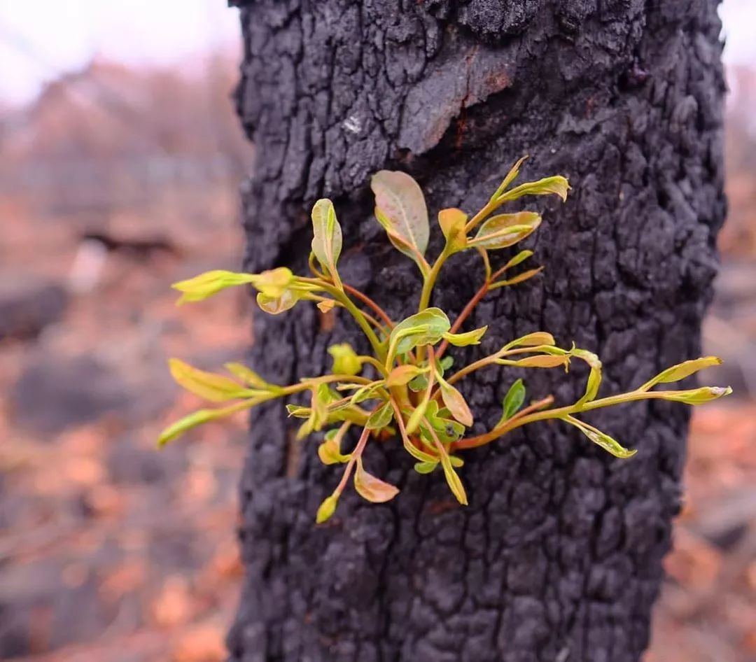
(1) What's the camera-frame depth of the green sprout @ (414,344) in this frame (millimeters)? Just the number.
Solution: 252
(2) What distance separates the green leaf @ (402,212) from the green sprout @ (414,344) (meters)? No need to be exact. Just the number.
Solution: 0.06
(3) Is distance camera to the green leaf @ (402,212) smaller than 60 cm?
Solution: yes
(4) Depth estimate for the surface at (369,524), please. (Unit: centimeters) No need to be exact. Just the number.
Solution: 34
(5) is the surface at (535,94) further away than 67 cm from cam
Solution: no
